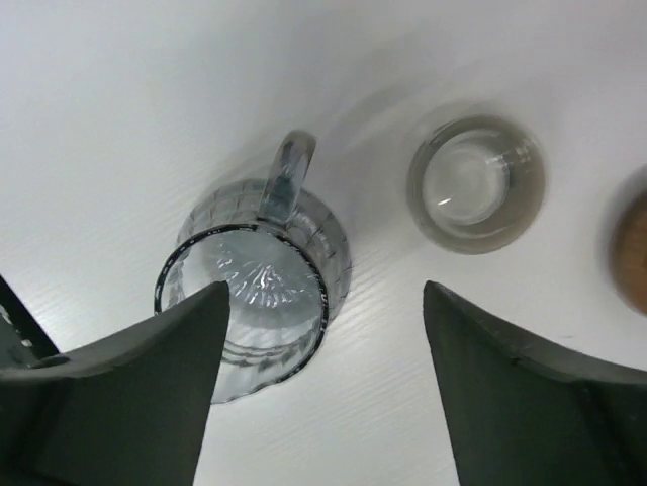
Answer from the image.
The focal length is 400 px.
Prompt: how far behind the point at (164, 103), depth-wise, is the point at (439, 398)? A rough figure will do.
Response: 4 centimetres

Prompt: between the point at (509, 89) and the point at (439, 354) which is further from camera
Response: the point at (509, 89)

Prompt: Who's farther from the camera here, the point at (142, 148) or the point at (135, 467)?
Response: the point at (142, 148)

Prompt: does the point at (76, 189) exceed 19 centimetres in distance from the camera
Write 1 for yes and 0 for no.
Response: 1

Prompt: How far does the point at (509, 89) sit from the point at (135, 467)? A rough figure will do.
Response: 27 centimetres

